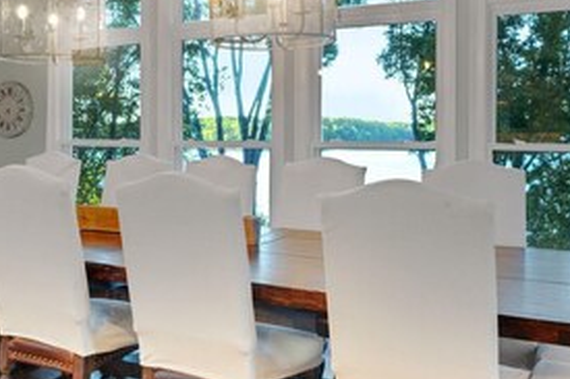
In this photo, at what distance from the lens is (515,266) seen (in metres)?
2.57

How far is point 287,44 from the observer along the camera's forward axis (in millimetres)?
2954

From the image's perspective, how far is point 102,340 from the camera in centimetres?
255

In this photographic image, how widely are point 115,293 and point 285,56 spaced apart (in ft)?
6.61

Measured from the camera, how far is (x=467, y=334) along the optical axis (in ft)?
5.82

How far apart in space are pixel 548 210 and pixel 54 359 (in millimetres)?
2838

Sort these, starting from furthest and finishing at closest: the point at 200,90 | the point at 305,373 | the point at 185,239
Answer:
the point at 200,90 > the point at 305,373 > the point at 185,239

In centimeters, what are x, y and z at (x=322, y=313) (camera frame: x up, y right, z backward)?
(-43, 13, -237)

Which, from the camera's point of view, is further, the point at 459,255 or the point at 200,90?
the point at 200,90

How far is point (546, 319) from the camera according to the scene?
187cm

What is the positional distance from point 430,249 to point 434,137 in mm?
2519

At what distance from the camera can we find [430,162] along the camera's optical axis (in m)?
4.19

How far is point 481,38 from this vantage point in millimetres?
3928

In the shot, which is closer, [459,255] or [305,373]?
[459,255]

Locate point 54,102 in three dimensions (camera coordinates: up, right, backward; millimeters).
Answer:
(741, -1951, -5455)

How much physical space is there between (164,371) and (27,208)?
29.9 inches

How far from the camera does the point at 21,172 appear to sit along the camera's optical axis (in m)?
2.31

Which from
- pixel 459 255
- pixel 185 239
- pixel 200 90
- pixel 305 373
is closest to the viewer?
pixel 459 255

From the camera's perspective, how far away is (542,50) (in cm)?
387

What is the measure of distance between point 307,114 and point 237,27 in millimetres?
1691

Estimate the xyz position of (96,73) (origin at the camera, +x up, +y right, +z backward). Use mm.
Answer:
(972, -1576, -5373)

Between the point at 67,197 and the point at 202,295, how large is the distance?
0.61 metres

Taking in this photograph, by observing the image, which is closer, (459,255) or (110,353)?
(459,255)
